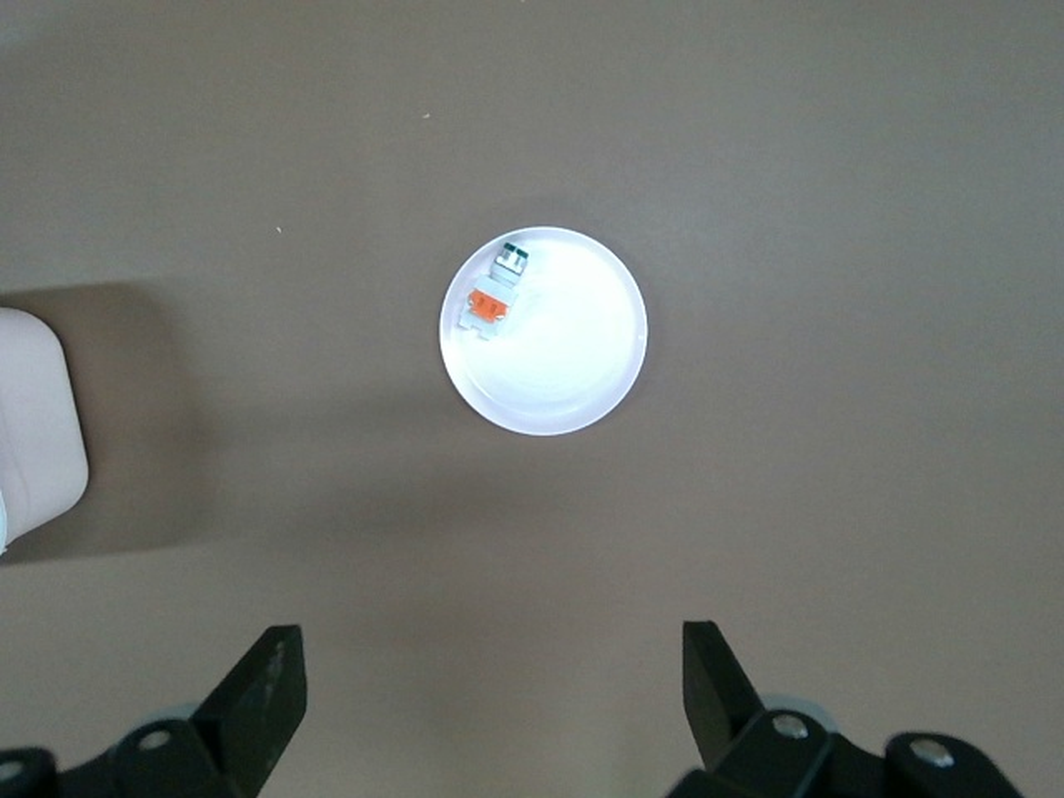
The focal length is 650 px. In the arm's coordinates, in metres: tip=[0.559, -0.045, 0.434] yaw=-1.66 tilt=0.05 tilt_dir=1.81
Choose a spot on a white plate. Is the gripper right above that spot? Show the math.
White plate: pixel (562, 361)
Going straight down, the gripper lands at: (540, 404)
Error right in the picture ≈ 0.021 m
Error up in the picture ≈ 0.039 m
Picture right, in the arm's axes = (cos(yaw), sin(yaw)) = (cos(-1.66), sin(-1.66)) = (-0.089, -0.996)
Picture up, in the arm's axes = (-sin(yaw), cos(yaw)) = (0.996, -0.089)
Move = error right × picture right + error up × picture up = 0.021 × (-0.089, -0.996) + 0.039 × (0.996, -0.089) = (0.037, -0.024) m
Goal = tip + move = (0.559, -0.045) + (0.037, -0.024) = (0.596, -0.069) m
Length of the move = √(0.037² + (-0.024)²) = 0.044 m
Lined up (within 0.02 m)? 0.044 ≥ 0.02, so no
